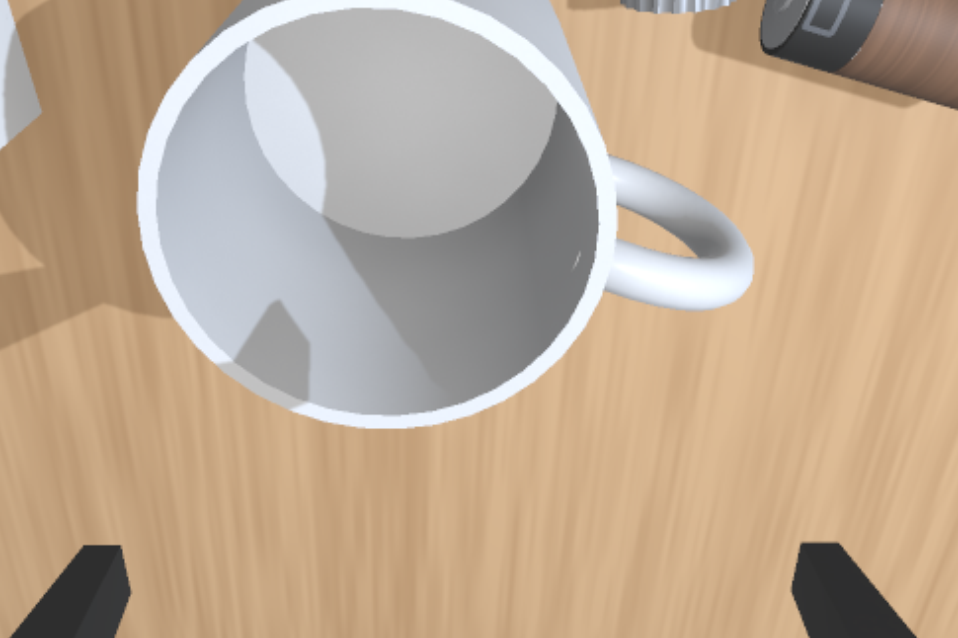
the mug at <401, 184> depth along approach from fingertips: 5.8 inches
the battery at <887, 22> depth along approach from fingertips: 4.9 inches
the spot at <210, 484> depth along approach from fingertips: 6.1 inches
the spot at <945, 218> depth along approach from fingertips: 6.0 inches
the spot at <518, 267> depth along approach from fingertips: 4.3 inches
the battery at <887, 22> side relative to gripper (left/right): right
